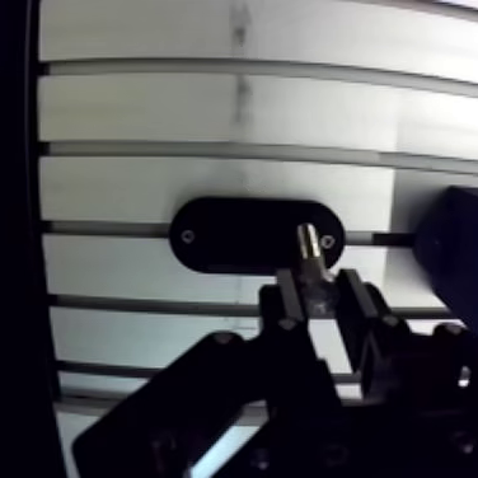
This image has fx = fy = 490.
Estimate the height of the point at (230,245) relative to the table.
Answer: Its height is 1.7 centimeters.
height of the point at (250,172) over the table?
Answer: Its height is 0.0 centimeters.
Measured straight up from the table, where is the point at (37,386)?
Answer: It's 1.5 centimeters up.
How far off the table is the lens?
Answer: The camera is at 28.7 centimeters.
